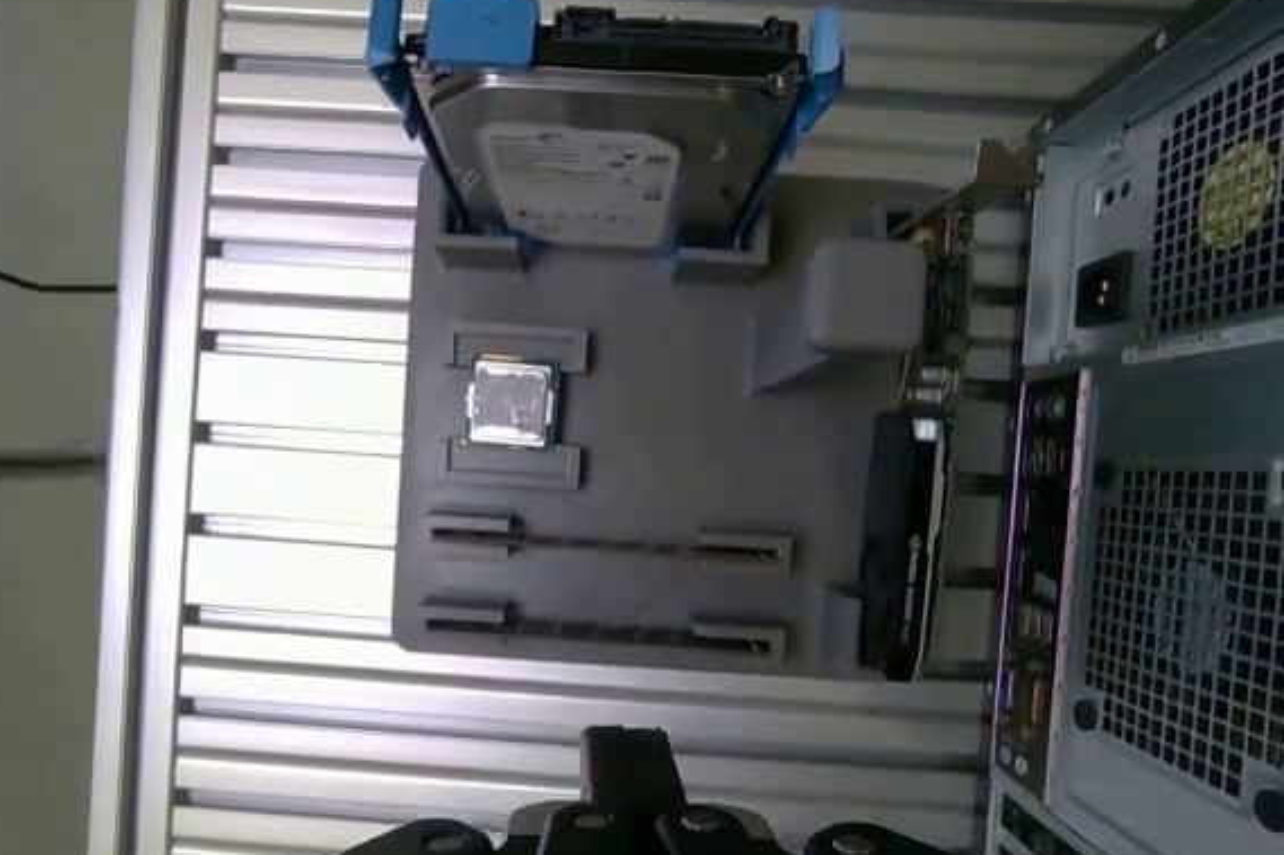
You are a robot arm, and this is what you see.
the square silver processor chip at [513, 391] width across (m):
0.035
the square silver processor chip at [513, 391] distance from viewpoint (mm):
357
